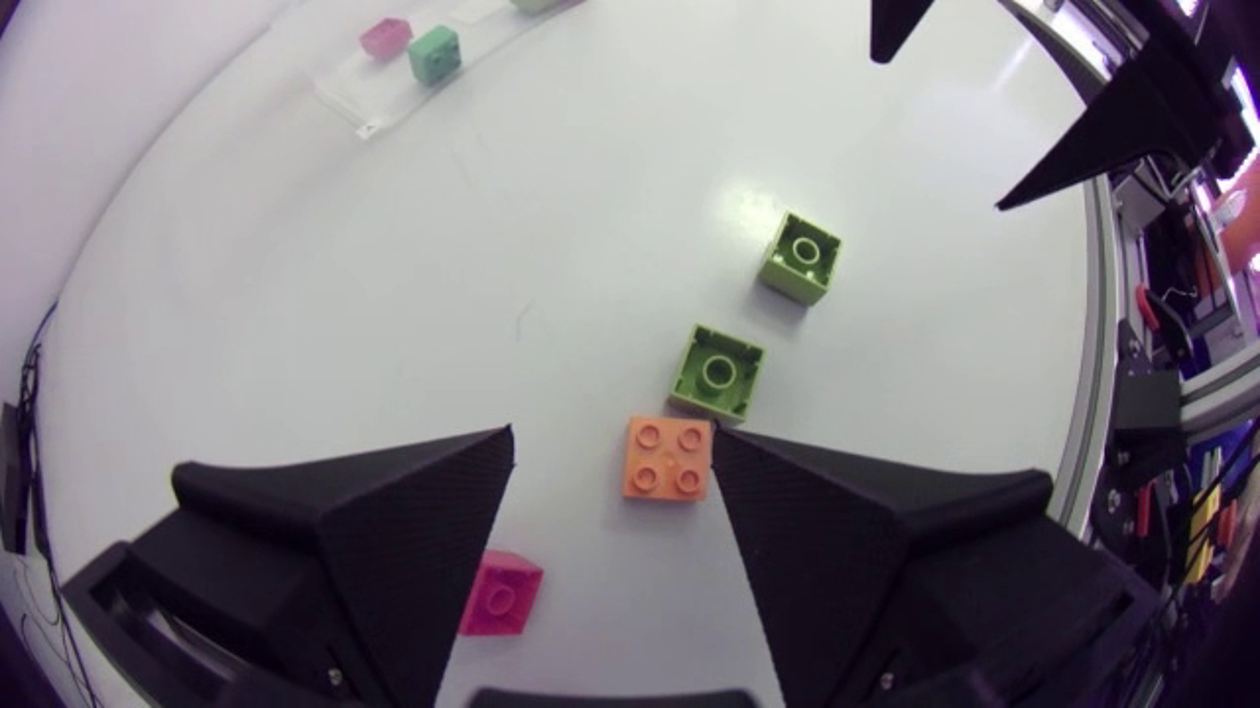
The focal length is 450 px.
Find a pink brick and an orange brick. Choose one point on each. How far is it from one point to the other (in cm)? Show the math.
Pink brick: pixel (503, 594), depth ~ 14.1 cm
Orange brick: pixel (668, 461), depth ~ 16.1 cm
Difference across the image ~ 7.9 cm
Depth difference = 16.1 - 14.1 = 2.0 cm
Straight-line distance = sqrt(difference across the image**2 + depth difference**2) = sqrt(7.9**2 + 2.0**2) = 8.1 cm
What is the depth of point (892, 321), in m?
0.20
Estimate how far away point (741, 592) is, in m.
0.16
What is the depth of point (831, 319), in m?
0.20
